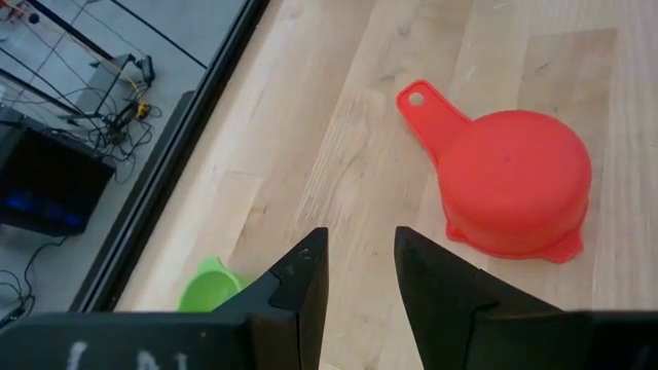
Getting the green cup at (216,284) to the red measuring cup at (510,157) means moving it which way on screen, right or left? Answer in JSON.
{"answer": "right"}
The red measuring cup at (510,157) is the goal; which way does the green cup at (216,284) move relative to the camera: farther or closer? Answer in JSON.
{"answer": "closer"}
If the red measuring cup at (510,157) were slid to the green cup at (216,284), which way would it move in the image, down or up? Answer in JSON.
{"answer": "down"}
